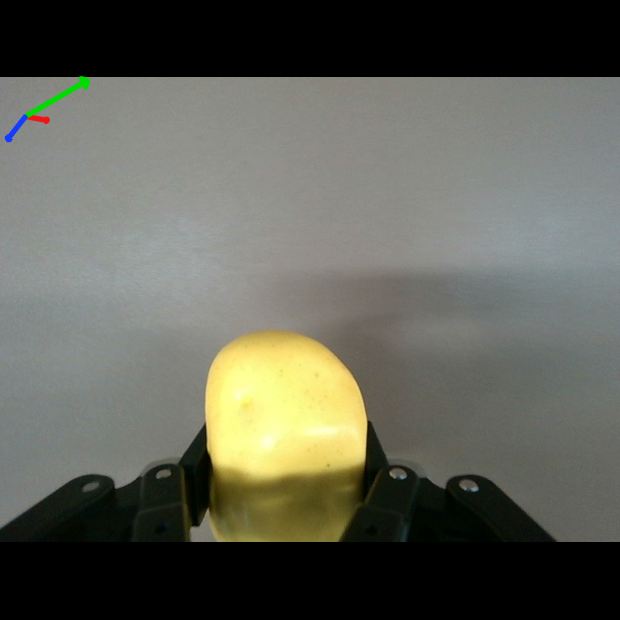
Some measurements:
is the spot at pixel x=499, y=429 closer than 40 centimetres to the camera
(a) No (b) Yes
b

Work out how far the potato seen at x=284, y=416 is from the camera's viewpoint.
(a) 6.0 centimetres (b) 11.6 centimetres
b

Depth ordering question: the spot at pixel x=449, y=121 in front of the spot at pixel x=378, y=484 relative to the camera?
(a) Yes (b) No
b

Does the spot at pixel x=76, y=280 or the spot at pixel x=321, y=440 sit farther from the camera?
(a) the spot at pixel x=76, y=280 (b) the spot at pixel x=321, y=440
a

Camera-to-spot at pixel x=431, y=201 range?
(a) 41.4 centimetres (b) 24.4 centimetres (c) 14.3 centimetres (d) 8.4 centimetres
b

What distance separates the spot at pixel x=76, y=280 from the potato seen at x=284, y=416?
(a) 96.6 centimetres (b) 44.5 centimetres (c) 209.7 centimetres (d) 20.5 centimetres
d

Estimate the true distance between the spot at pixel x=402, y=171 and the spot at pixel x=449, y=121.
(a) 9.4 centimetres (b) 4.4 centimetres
b

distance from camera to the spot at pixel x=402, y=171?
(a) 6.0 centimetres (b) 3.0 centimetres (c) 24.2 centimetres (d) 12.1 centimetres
c

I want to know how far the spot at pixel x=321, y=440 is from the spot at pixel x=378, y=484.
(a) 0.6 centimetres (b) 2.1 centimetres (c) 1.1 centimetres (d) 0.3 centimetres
b

